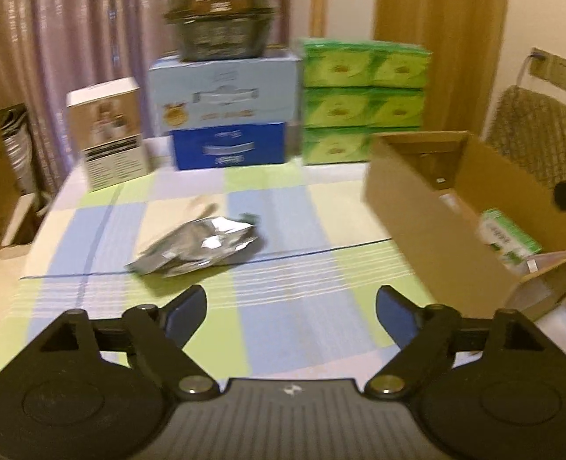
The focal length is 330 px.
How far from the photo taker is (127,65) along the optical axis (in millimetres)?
1228

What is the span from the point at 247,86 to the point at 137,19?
106.3 cm

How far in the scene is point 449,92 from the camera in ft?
2.778

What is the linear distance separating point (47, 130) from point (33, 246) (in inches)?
47.47

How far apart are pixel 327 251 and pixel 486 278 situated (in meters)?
0.230

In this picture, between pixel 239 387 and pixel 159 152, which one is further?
pixel 159 152

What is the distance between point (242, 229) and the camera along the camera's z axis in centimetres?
43.0

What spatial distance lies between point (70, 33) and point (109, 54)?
0.800 feet

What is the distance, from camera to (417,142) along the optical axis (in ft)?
1.646

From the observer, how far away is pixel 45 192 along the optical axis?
1.390 m

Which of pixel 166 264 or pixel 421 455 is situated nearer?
pixel 421 455

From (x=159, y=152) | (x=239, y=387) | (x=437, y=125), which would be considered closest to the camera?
(x=239, y=387)

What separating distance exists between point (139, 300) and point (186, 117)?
0.342 m

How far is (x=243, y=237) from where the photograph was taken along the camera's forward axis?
433mm

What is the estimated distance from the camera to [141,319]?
88 mm

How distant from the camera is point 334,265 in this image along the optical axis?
1.451ft

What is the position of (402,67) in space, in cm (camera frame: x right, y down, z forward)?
(22.8, -31.0, 54.3)

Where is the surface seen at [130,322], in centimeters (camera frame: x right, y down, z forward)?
(-4.4, 2.7, 8.6)

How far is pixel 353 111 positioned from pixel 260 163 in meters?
0.209

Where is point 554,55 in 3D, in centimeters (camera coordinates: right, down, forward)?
(77.1, -48.4, 58.5)

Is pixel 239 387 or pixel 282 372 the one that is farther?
pixel 282 372

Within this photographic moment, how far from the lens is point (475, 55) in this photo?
78.0 centimetres

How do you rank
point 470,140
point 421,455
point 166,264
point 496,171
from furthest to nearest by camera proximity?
point 470,140 > point 496,171 > point 166,264 > point 421,455
